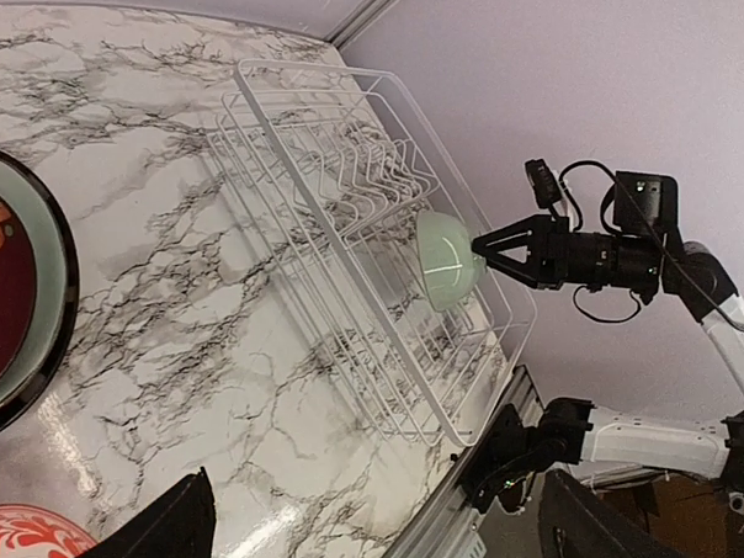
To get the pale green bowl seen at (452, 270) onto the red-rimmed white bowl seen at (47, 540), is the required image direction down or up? down
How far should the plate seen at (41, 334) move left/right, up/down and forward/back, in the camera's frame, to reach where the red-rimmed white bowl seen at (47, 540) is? right 0.5 inches, down 4.9 inches and back 1.6 inches
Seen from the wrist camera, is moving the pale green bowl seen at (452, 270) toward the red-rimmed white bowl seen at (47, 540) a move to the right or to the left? left
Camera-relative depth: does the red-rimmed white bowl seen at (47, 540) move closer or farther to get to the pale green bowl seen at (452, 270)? farther
